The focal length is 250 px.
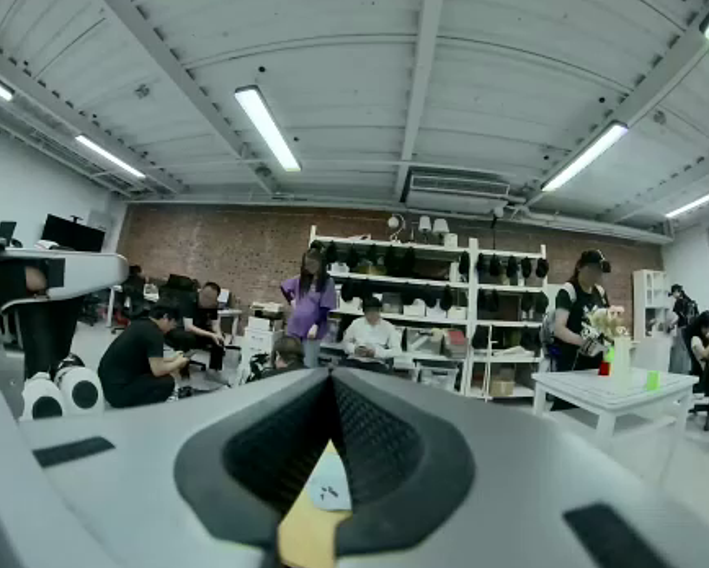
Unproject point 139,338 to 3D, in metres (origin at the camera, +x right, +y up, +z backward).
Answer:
(-1.532, -0.453, -1.422)

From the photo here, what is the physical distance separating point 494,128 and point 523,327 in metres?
2.362

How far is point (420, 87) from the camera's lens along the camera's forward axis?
1.493m

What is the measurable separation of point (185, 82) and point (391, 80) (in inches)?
74.34

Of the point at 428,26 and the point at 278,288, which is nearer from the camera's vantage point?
the point at 428,26

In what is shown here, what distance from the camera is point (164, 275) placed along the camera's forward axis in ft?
12.580

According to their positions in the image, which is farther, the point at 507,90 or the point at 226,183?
the point at 226,183

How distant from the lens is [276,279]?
3.729 metres

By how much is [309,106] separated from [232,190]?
256.8cm

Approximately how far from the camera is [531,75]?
1.357 metres

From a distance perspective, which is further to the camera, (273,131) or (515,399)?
(515,399)

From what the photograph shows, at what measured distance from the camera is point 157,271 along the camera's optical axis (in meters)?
3.855

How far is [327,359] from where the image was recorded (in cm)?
288.3

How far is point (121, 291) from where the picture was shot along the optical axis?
3119 mm

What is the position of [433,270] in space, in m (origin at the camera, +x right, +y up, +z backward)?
(1.121, 0.181, -3.447)

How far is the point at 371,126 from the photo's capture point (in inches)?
90.16

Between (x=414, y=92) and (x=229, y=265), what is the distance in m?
3.606

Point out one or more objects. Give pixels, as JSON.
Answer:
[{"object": "pouch", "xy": [325, 479]}]
